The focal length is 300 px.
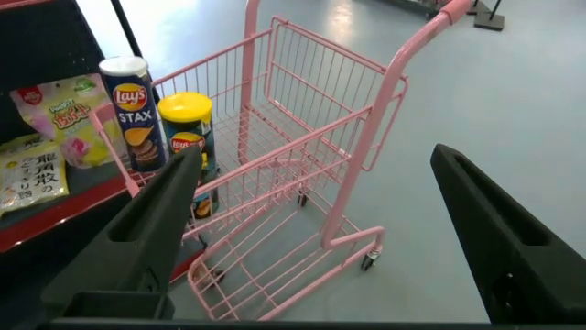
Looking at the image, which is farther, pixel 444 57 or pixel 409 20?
pixel 409 20

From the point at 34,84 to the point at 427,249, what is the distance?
133.3cm

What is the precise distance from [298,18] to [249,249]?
7.712ft

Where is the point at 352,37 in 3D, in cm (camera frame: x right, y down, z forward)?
(49.5, -106.5, 241.4)

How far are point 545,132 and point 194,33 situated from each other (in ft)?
8.369

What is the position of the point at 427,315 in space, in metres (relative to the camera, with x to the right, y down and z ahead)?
(0.445, 0.479, 0.991)

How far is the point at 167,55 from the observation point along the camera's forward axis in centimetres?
230.8

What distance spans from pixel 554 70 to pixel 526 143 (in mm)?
934

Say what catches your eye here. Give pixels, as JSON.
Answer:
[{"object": "cart", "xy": [385, 101]}]

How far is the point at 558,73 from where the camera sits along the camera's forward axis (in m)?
2.032

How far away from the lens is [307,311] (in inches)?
39.06

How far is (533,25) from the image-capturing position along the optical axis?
260.4 centimetres

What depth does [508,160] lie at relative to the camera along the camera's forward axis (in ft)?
4.878

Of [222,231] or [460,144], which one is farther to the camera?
[460,144]

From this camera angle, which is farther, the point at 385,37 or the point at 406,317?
the point at 385,37

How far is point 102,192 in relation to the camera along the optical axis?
715 mm

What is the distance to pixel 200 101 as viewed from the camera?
0.409 meters

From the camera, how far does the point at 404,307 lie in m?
1.003
